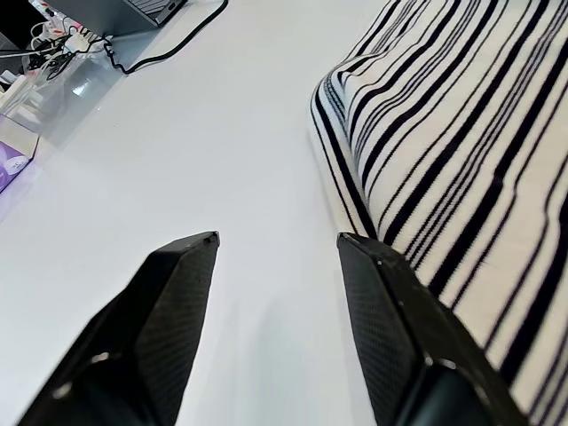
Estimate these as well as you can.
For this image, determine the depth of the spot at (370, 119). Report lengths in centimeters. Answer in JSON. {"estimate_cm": 14}
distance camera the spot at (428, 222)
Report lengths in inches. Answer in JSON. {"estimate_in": 4}
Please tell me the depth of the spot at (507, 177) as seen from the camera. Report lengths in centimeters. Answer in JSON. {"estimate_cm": 10}
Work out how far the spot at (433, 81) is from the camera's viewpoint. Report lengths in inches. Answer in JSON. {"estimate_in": 5}
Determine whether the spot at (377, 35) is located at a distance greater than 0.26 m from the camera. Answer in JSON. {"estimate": false}
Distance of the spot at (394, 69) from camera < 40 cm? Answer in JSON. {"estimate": true}
